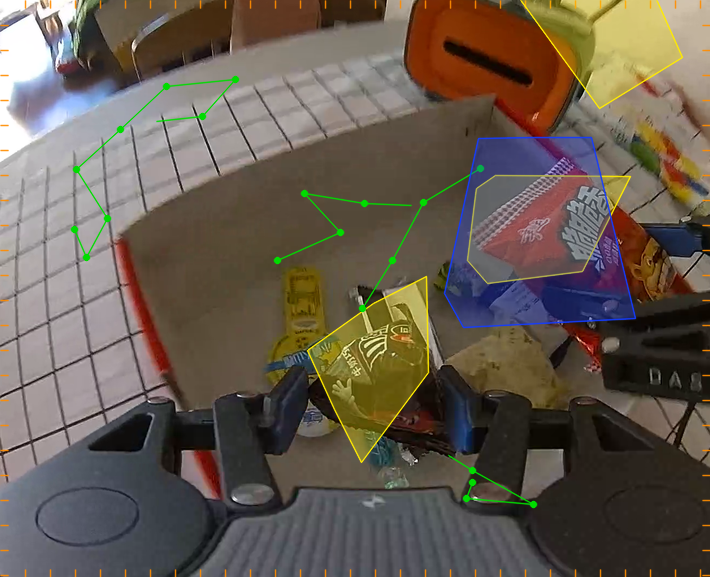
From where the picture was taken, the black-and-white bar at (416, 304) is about 276 millimetres away.
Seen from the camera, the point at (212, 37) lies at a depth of 584 millimetres.
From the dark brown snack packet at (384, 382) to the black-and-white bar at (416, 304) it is 147 millimetres.
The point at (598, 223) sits 178 millimetres from the camera.
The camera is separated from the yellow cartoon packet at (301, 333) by 270 millimetres.
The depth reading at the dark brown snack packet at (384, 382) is 134 millimetres.
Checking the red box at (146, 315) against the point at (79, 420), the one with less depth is the red box at (146, 315).
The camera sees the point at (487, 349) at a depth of 244 millimetres.
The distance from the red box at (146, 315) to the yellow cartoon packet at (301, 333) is 118 millimetres.
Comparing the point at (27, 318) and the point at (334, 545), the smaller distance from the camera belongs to the point at (334, 545).
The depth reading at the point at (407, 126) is 255 millimetres.
